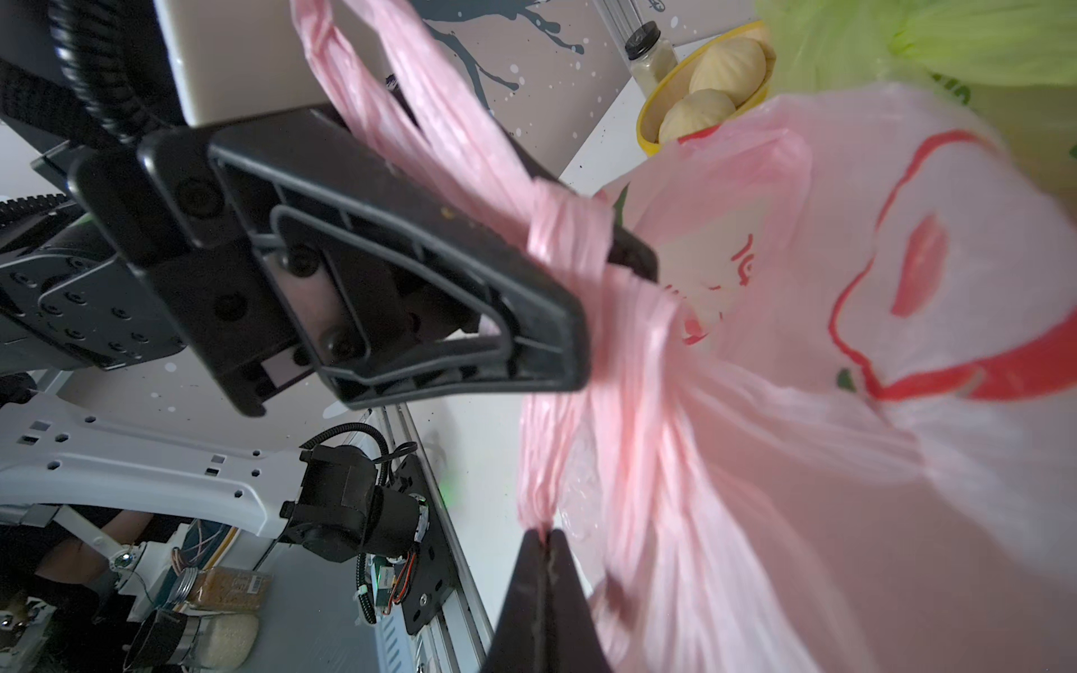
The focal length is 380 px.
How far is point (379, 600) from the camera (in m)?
0.42
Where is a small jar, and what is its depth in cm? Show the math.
Pixel: (652, 59)
Opposite edges: (632, 35), (664, 77)
Span in the image = √((664 − 632)² + (77 − 35)²) = 53 px
Actual span ≈ 6.3 cm
Distance = focal length × actual span / span in the image = 380 × 6.3 / 53 = 45.2 cm
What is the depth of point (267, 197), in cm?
8.5
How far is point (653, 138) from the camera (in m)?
0.44
